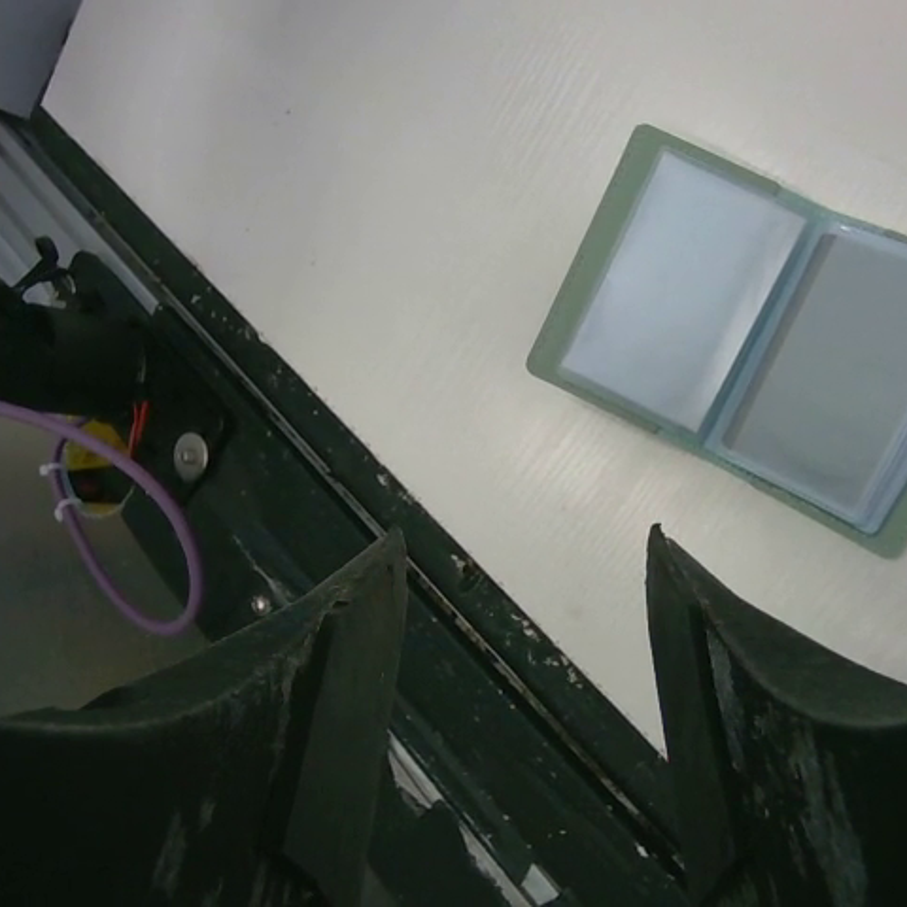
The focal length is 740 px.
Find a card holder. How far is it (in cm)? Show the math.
Pixel: (804, 344)
Endpoints: (725, 465), (842, 217)
Apparent span = sqrt((842 - 725)**2 + (465 - 217)**2) = 274 px
Actual span ~ 10.0 cm
Depth = focal length * actual span / apparent span = 740 * 10.0 / 274 = 27.0 cm
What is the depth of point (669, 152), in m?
0.279
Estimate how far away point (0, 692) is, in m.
0.534
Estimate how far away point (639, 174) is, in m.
0.280
